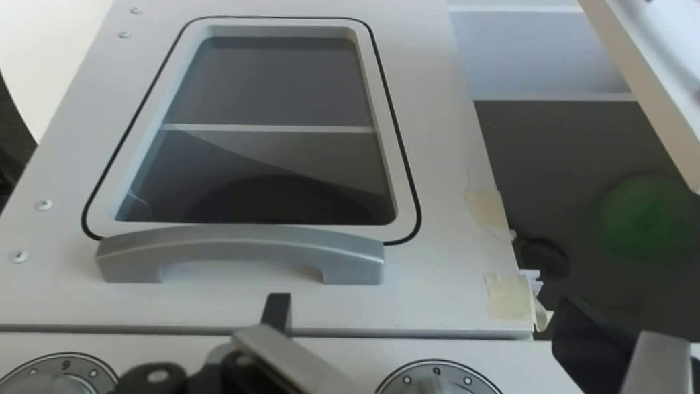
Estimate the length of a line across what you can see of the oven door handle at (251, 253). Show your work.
Real size ≈ 12.3 cm
Endpoints: (96, 252), (384, 255)
Size in the image = sqrt((384 - 96)^2 + (255 - 252)^2) = 288 px
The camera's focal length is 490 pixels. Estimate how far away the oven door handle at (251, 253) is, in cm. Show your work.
Depth = focal length * real size / size in the image = 490 * 12.3 / 288 = 20.9 cm
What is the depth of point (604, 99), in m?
0.327
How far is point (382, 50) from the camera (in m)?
0.338
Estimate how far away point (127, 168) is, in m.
0.268
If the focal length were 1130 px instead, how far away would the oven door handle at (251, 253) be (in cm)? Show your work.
Depth = focal length * real size / size in the image = 1130 * 12.3 / 288 = 48.3 cm
